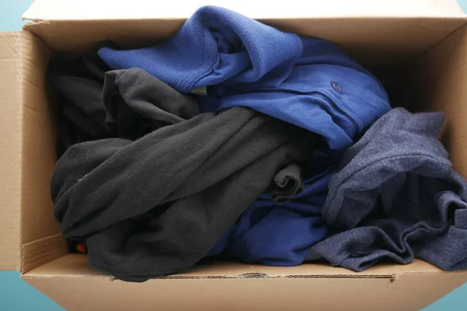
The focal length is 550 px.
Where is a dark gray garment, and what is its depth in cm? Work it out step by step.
Pixel: (167, 179)
Opposite edges: (62, 223), (305, 130)
Span in pixels = √((305 − 62)² + (223 − 130)²) = 260 px
Physical span ≈ 28.0 cm
Depth = focal length × physical span ÷ span in pixels = 550 × 28.0 ÷ 260 = 59.2 cm
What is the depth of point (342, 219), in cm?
67.7
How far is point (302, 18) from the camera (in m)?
0.630
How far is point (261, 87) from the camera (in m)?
0.656
